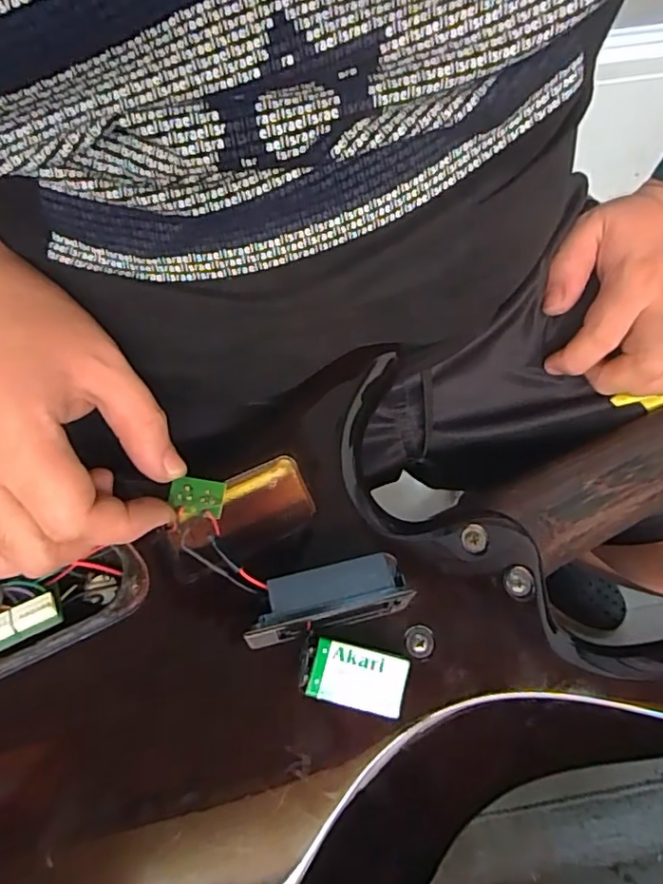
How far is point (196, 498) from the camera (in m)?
0.28
